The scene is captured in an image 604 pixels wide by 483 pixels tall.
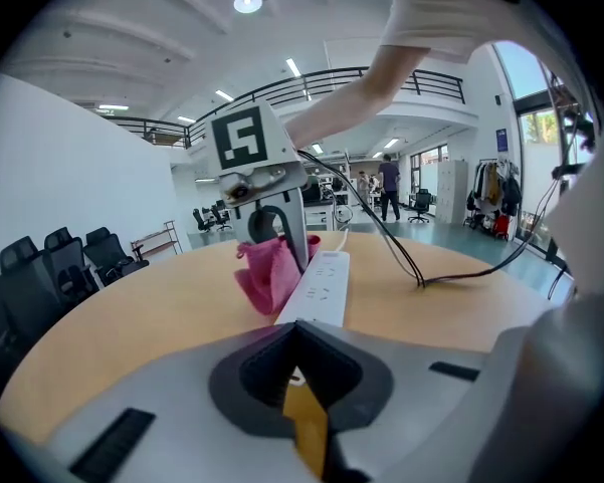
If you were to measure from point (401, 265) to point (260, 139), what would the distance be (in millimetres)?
285

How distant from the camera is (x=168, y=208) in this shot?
6.953 feet

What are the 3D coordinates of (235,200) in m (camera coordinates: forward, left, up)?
(0.173, 0.080, 0.051)

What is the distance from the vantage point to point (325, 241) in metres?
0.420

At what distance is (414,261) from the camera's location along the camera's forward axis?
247 millimetres

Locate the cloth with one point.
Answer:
(268, 273)

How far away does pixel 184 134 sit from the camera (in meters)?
3.498

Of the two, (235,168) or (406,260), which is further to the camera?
(406,260)

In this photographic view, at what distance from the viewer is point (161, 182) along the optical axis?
1951 millimetres

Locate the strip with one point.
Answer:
[320,286]

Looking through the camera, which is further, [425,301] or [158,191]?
[158,191]

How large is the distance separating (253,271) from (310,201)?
1376mm

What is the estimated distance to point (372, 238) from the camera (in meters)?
0.390

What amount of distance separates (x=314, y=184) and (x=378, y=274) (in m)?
1.308

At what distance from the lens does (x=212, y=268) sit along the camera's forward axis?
1.040 feet

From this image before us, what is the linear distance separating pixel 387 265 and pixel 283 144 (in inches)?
9.76

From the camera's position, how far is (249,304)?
192 mm

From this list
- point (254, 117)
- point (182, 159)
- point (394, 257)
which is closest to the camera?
point (254, 117)

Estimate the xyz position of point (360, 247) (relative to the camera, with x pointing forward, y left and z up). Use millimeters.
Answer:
(344, -136, -13)
